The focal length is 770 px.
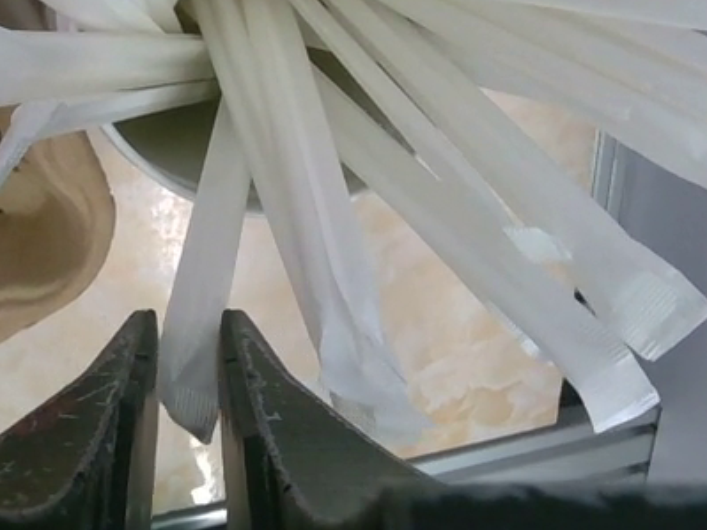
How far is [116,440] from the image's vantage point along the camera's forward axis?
0.272ft

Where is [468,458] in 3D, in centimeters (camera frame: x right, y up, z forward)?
(6.4, -11.3, 47.9)

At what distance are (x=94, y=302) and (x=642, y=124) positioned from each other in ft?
0.84

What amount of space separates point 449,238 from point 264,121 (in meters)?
0.05

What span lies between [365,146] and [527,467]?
354mm

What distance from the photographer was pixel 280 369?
4.36 inches

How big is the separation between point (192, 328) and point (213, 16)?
91mm

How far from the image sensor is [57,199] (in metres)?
0.26

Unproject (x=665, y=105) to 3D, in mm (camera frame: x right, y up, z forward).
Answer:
(57, 30, 155)

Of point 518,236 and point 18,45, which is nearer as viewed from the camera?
point 18,45

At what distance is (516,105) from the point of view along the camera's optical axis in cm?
40.0

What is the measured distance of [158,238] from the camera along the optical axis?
0.34 m

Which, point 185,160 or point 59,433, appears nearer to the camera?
point 59,433

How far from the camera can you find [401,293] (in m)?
0.41

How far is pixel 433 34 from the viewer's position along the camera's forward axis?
193 millimetres

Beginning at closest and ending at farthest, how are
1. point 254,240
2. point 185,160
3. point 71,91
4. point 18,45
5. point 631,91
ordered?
1. point 18,45
2. point 71,91
3. point 631,91
4. point 185,160
5. point 254,240

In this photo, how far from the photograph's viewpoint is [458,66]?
0.19m

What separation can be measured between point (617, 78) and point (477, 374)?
12.33 inches

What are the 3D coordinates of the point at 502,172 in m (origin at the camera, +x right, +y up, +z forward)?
(0.031, 0.020, 0.170)

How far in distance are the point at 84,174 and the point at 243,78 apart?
93 millimetres

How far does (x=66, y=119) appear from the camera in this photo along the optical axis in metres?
0.14

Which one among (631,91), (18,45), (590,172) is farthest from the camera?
(590,172)

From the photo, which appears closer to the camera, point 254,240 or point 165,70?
point 165,70
